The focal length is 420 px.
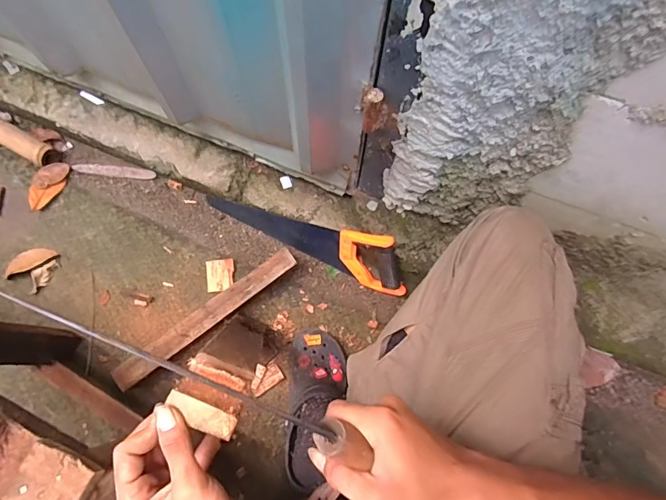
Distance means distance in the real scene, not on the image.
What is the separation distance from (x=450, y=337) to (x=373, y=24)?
14.33 inches

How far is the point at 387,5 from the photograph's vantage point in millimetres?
400

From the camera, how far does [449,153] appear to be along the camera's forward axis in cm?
56.2

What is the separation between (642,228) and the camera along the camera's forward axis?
22.98 inches

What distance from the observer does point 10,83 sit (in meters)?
0.88

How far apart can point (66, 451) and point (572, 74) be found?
54.8 cm

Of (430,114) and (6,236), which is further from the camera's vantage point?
(6,236)

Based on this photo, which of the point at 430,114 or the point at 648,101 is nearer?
the point at 648,101

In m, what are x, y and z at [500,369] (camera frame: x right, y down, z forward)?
(0.188, 0.135, 0.490)

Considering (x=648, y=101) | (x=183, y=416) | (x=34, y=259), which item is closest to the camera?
(x=183, y=416)

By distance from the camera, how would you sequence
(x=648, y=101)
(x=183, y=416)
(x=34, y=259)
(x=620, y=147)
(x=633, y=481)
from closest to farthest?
1. (x=183, y=416)
2. (x=648, y=101)
3. (x=620, y=147)
4. (x=633, y=481)
5. (x=34, y=259)

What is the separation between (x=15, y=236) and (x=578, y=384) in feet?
3.31

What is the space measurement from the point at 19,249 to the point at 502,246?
0.90 metres

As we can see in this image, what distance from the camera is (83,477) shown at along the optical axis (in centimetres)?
33.7

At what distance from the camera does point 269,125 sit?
0.69 metres

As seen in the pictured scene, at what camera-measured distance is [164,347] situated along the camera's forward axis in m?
0.74

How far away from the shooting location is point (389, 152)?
0.63 m

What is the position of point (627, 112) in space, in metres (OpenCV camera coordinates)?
(0.286, -0.134, 0.421)

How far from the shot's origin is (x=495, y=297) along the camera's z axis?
1.720 ft

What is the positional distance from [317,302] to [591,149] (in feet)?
1.69

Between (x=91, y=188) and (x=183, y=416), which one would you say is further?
(x=91, y=188)

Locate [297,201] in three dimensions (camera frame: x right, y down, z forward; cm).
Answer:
(-7.1, -9.6, 82.8)

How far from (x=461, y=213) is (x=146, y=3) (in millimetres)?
543
